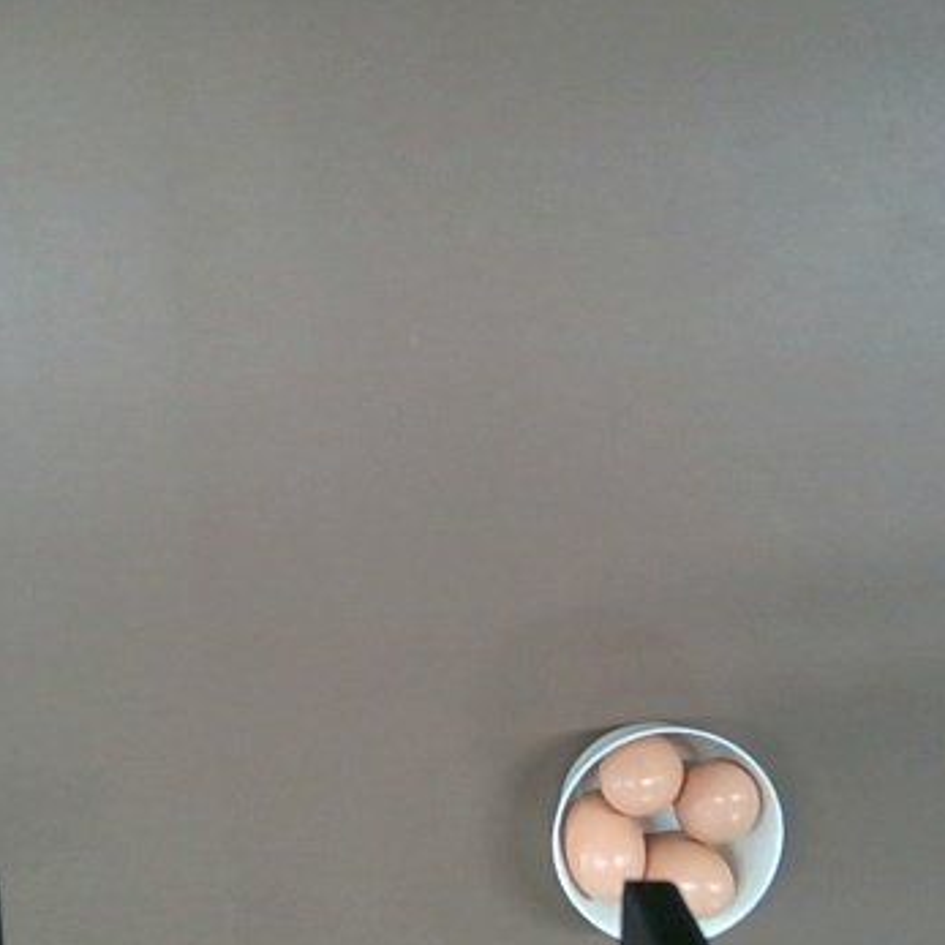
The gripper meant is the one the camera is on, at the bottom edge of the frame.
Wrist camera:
the top egg at (x=641, y=774) lateral offset from the fingertips:
Right: 14cm
fingers to the top egg at (x=641, y=774) forward along the gripper's pointing direction:
36cm
